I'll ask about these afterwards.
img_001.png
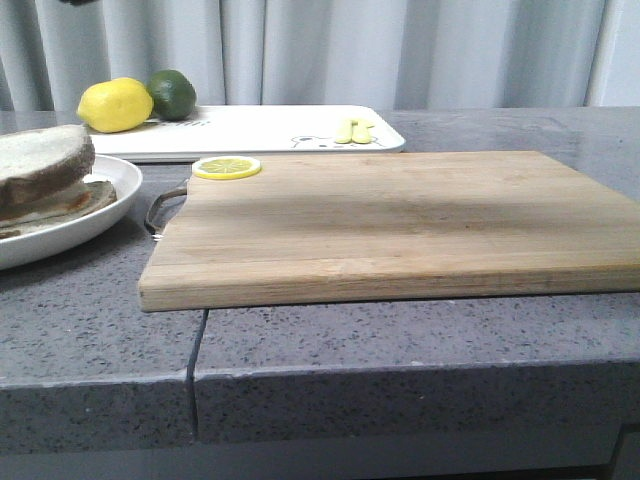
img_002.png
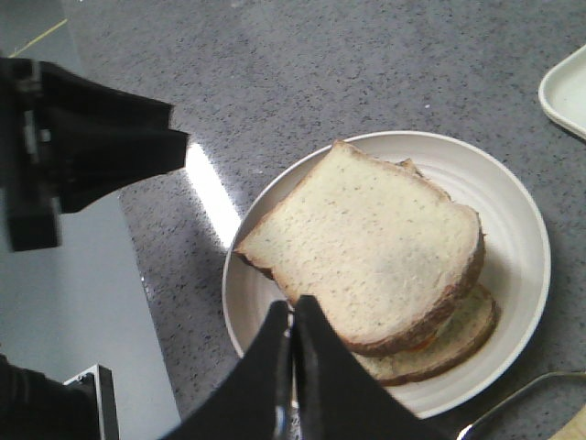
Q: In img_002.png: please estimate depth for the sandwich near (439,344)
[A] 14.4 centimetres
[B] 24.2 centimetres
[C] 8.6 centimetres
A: B
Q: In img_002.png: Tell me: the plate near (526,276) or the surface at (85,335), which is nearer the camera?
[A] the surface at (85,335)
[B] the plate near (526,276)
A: B
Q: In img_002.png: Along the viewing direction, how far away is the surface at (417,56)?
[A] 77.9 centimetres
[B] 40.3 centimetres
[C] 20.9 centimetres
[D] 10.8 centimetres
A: B
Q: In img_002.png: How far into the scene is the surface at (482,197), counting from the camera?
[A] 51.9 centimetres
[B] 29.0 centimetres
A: B
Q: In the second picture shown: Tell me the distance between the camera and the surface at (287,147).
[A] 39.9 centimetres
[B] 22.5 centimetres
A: A
